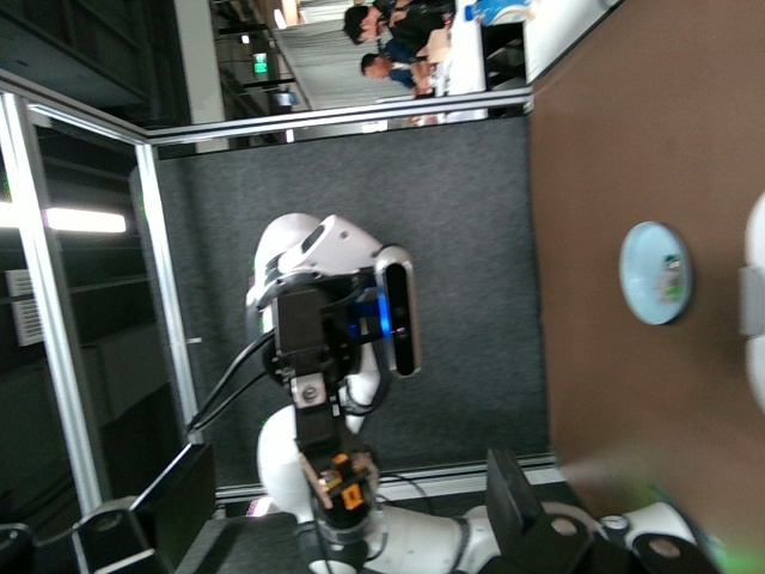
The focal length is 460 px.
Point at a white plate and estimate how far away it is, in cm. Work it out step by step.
Location: (654, 262)
Edges: (655, 223), (655, 324)
Apparent size = 324 - 223 = 101 px
Real size ≈ 18.0 cm
Depth = focal length * real size / apparent size = 460 * 18.0 / 101 = 82.0 cm
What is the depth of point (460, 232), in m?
1.505
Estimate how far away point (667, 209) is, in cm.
78.8
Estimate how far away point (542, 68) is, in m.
1.263
